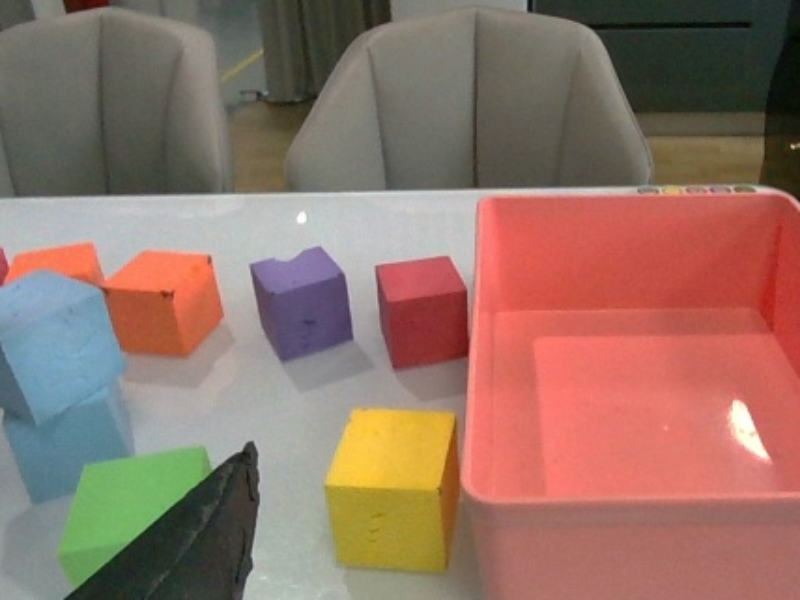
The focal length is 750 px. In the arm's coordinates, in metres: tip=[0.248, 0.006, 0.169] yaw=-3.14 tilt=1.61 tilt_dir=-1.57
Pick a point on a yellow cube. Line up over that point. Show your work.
Yellow cube: at (395, 485)
Where the gripper would land: below the image
Gap right in the image ≈ -0.056 m
Gap up in the image ≈ 0.208 m
Image right, in the arm's axes = (cos(yaw), sin(yaw)) = (cos(-3.14), sin(-3.14)) = (-1.000, -0.002)
Image up, in the arm's axes = (-sin(yaw), cos(yaw)) = (0.002, -1.000)
Move = gap right × image right + gap up × image up = -0.056 × (-1.000, -0.002) + 0.208 × (0.002, -1.000) = (0.056, -0.208) m
Goal = tip + move = (0.248, 0.006) + (0.056, -0.208) = (0.304, -0.202) m
Distance to move = √(0.056² + (-0.208)²) = 0.215 m
Lined up before moving (within 0.02 m)? 0.215 ≥ 0.02, so no
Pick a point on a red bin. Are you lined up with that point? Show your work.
Red bin: at (718, 539)
Where the gripper would land: below the image
Gap right in the image ≈ 0.089 m
Gap up in the image ≈ 0.155 m
Image right, in the arm's axes = (cos(yaw), sin(yaw)) = (cos(-3.14), sin(-3.14)) = (-1.000, -0.002)
Image up, in the arm's axes = (-sin(yaw), cos(yaw)) = (0.002, -1.000)
Move = gap right × image right + gap up × image up = 0.089 × (-1.000, -0.002) + 0.155 × (0.002, -1.000) = (-0.089, -0.155) m
Goal = tip + move = (0.248, 0.006) + (-0.089, -0.155) = (0.159, -0.149) m
Distance to move = √((-0.089)² + (-0.155)²) = 0.179 m
Lined up (within 0.02 m)? 0.179 ≥ 0.02, so no
